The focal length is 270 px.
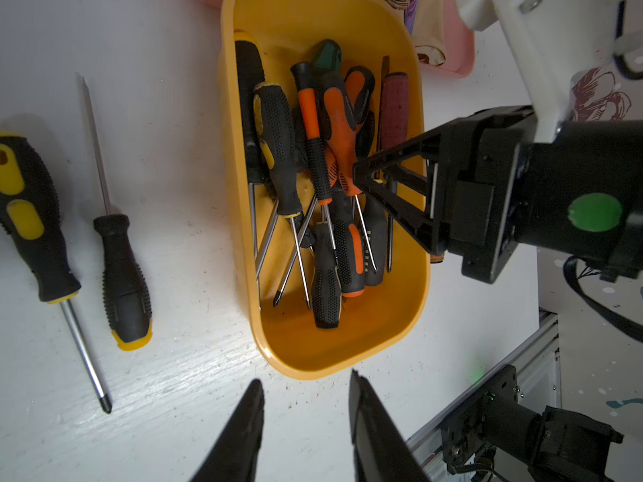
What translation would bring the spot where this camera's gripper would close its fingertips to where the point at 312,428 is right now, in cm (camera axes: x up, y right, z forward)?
(-11.5, -0.4, 15.9)

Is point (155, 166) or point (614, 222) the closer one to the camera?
point (614, 222)

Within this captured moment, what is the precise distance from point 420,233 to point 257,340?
106 mm

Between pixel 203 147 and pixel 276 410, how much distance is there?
21.0 centimetres

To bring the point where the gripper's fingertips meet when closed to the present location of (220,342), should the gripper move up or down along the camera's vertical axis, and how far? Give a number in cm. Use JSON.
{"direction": "down", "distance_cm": 2.3}

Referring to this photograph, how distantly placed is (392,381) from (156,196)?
0.299 m

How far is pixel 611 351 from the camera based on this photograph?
1.824 feet

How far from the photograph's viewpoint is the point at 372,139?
0.247m

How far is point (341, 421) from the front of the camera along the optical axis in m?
0.276

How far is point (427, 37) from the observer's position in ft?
1.020

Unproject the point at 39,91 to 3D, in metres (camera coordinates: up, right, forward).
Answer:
(0.078, -0.157, 0.140)

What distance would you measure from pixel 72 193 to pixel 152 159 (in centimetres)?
4.8

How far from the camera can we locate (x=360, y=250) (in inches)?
9.19

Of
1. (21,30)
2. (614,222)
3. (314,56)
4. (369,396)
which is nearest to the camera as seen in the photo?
(369,396)

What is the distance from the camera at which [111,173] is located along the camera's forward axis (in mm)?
160

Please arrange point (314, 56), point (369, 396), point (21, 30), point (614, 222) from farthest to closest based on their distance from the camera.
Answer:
point (314, 56), point (21, 30), point (614, 222), point (369, 396)

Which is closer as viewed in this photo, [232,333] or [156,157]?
[156,157]

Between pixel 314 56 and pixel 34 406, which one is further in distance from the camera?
pixel 314 56

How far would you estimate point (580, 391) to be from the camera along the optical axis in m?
0.604

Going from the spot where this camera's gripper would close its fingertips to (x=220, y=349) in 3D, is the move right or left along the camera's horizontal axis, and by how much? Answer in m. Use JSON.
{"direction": "left", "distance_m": 0.072}

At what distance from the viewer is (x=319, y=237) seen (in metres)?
0.224

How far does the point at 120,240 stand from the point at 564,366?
83.4cm

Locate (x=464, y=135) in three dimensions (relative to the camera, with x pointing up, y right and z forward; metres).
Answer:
(0.045, 0.065, 0.126)

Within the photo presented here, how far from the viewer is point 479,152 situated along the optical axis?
0.377ft

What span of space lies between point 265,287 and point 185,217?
0.079m

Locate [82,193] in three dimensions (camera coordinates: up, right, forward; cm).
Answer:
(2.6, -14.2, 15.2)

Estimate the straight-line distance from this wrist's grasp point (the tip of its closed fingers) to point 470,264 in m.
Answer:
0.090
